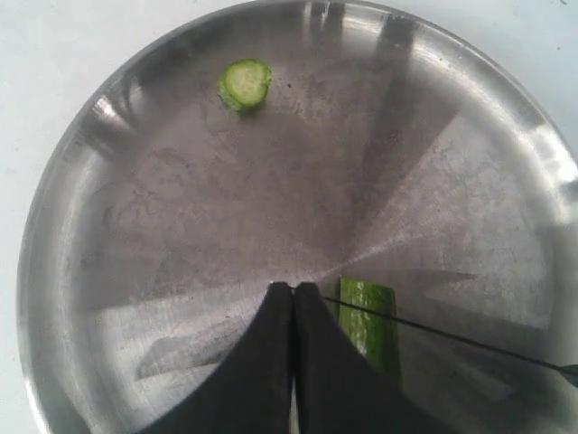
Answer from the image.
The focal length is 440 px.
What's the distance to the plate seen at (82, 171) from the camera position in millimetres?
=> Maybe 186 mm.
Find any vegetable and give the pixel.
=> (370, 325)
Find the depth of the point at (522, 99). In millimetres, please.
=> 225 mm from the camera.
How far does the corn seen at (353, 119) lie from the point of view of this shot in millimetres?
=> I can't tell, because I don't see any corn.
